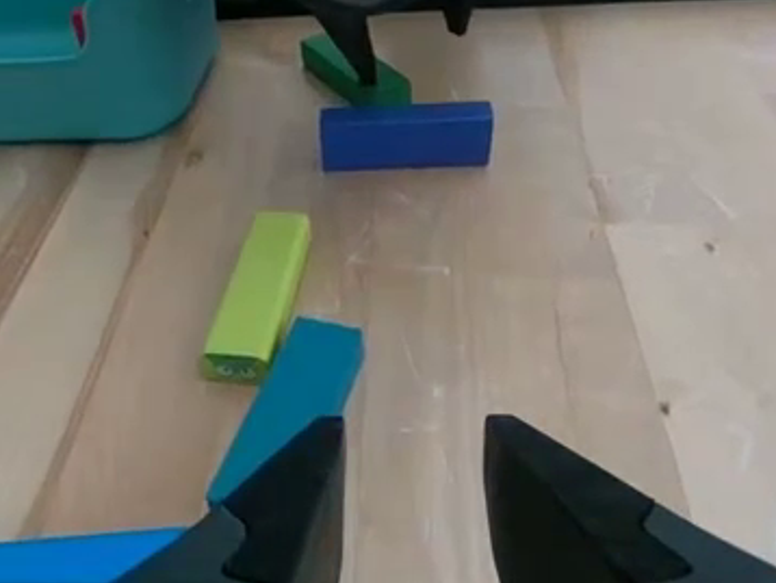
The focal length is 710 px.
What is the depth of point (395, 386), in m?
0.235
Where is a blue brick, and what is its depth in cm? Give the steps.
Pixel: (417, 135)
Edges: (322, 139), (491, 133)
Apparent size = √((491 - 322)² + (139 - 133)²) = 169 px
True size ≈ 7.4 cm
Depth = focal length × true size / apparent size = 710 × 7.4 / 169 = 31.1 cm
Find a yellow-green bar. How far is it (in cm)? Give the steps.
Pixel: (259, 300)
Edges: (227, 285), (292, 309)
Apparent size = √((292 - 227)² + (309 - 285)²) = 69 px
True size ≈ 2.6 cm
Depth = focal length × true size / apparent size = 710 × 2.6 / 69 = 26.8 cm
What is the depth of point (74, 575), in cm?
18.0
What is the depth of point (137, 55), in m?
0.316
